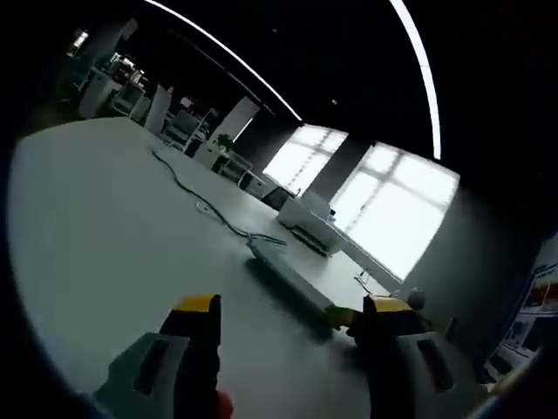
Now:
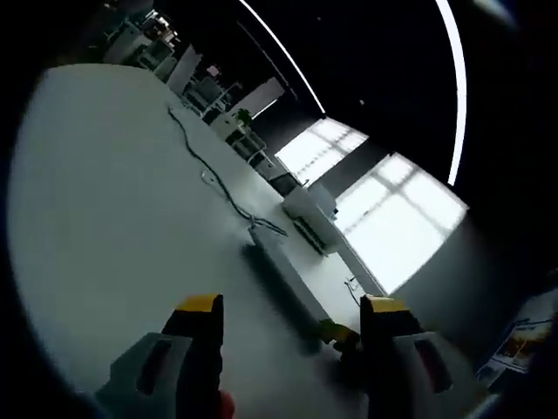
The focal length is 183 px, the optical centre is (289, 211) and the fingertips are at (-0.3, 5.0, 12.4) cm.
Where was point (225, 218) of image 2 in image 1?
[223, 239]
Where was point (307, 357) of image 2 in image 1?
[318, 345]
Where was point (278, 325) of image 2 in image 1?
[290, 324]
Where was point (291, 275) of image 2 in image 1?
[298, 280]
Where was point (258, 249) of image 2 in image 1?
[260, 261]
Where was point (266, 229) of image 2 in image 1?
[263, 241]
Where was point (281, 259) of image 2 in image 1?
[286, 267]
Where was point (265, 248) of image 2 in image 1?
[269, 260]
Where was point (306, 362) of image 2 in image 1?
[317, 350]
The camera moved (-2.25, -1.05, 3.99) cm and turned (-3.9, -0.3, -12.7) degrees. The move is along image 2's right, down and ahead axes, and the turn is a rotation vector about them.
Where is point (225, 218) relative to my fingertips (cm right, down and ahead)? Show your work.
In image 1: (223, 239)
Lens distortion: small
Without the rotation = (223, 239) rotated by (3.9, 0.3, 12.7) degrees = (221, 211)
Disparity in y = 211 - 218 = -7 px, too small to triangulate
Estimated depth ≈ 33.0 cm
Right of the camera ≈ -12.1 cm
Down from the camera ≈ 1.3 cm
From the fingertips = (right, down, depth) - fingertips = (-12.1, 1.3, 33.0) - (-0.3, 5.0, 12.4) = (-11.8, -3.7, 20.6) cm
Would the fingertips close on that exact spot? no
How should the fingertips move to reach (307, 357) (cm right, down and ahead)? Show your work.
In image 1: (318, 345)
Lens distortion: too large to triangulate
Estimated depth ≈ 21.0 cm
Right of the camera ≈ 2.7 cm
Down from the camera ≈ 21.9 cm
From the fingertips = (right, down, depth) - fingertips = (2.7, 21.9, 21.0) - (-0.3, 5.0, 12.4) = (3.0, 16.9, 8.6) cm
Would the fingertips close on that exact spot? no
